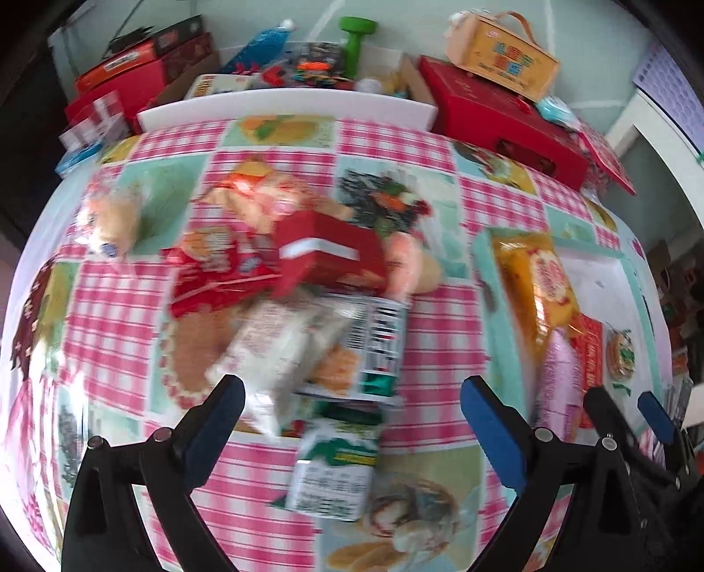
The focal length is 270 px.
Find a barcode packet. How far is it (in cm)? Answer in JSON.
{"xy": [360, 370], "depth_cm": 14.9}
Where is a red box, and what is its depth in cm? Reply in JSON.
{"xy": [326, 251], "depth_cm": 15.2}
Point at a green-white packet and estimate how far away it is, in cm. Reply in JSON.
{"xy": [335, 461], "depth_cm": 12.9}
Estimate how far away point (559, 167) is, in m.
0.34
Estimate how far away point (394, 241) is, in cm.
18.4
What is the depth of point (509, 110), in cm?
30.9
